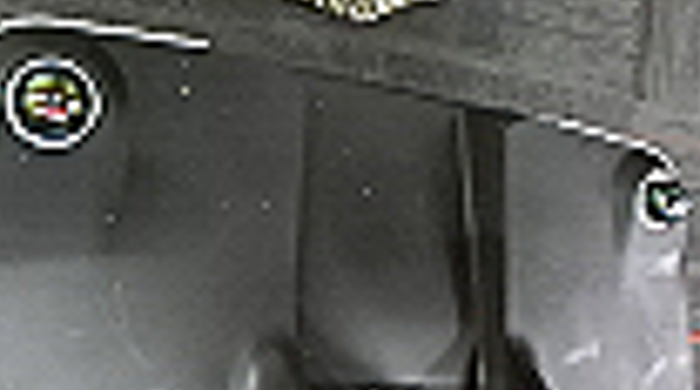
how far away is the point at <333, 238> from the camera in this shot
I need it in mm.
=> about 480 mm
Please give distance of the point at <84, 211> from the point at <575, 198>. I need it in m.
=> about 0.426 m
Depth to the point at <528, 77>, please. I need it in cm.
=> about 92.9 cm
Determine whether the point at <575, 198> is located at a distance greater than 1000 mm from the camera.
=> no
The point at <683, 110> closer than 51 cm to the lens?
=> no
